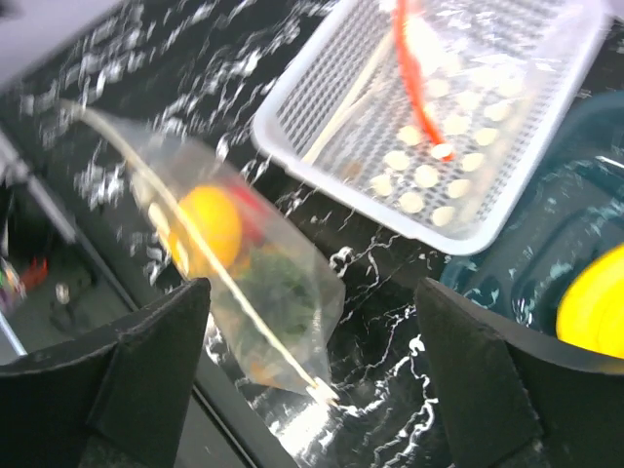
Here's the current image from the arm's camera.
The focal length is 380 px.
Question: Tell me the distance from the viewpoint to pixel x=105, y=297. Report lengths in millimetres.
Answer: 458 mm

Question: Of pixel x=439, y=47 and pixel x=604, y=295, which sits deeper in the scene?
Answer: pixel x=439, y=47

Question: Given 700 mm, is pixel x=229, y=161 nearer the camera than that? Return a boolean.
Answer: true

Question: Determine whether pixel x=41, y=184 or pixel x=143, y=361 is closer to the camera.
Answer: pixel x=143, y=361

